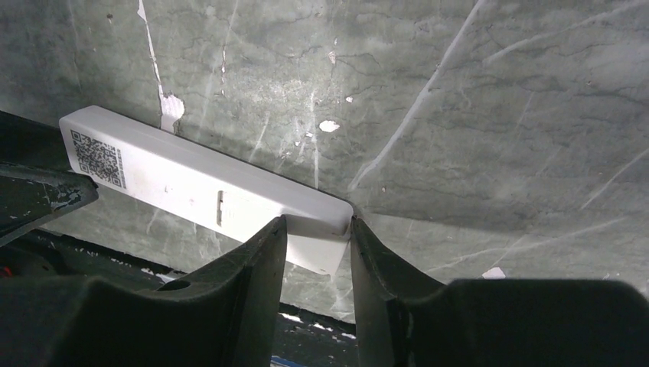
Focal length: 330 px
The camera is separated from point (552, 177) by 126 mm.
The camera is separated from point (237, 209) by 159 mm.
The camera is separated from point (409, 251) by 167 mm.
